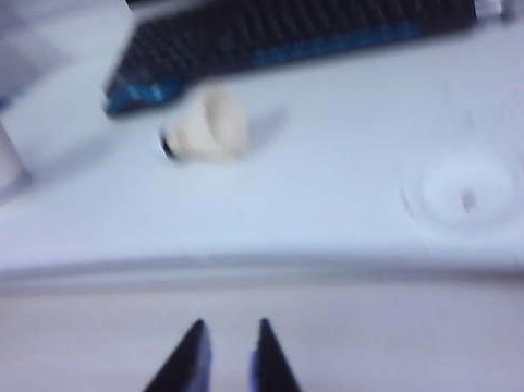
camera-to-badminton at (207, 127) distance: 40 centimetres.
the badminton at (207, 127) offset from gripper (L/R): 6 centimetres to the left.
